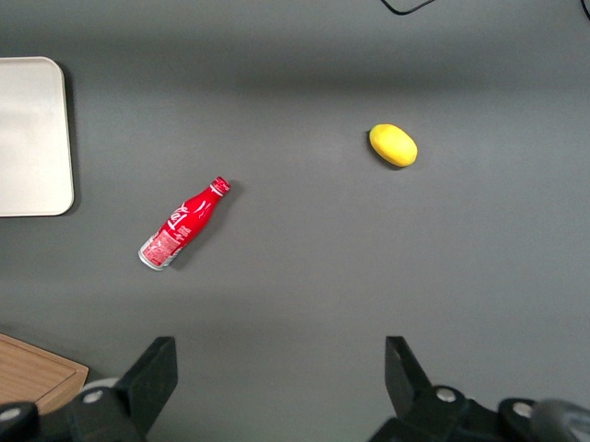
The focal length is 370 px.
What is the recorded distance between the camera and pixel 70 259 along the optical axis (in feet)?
1.952

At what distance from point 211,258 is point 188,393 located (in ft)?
0.804

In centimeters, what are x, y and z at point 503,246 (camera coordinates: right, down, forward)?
(33.2, 4.6, 60.1)

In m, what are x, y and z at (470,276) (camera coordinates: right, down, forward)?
(0.281, 0.097, 0.607)

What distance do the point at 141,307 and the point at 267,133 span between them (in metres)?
0.352

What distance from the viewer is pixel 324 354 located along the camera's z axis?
0.623 meters

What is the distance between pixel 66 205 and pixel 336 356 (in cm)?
50.2

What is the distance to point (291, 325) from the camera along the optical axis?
2.018 feet

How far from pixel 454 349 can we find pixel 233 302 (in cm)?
38.4

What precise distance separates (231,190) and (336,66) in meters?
0.254

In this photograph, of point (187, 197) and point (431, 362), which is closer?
point (187, 197)

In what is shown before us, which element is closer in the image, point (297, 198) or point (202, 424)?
point (297, 198)

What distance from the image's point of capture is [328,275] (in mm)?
604

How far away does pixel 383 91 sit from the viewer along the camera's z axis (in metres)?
0.573

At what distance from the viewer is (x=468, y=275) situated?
60.7 centimetres

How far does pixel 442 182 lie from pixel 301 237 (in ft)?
0.790

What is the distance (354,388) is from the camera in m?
0.632

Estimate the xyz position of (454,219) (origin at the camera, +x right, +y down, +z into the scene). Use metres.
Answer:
(0.250, 0.002, 0.594)

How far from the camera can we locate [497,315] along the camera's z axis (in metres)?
0.618

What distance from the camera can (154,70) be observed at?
56.5cm

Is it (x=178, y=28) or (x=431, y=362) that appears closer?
(x=178, y=28)
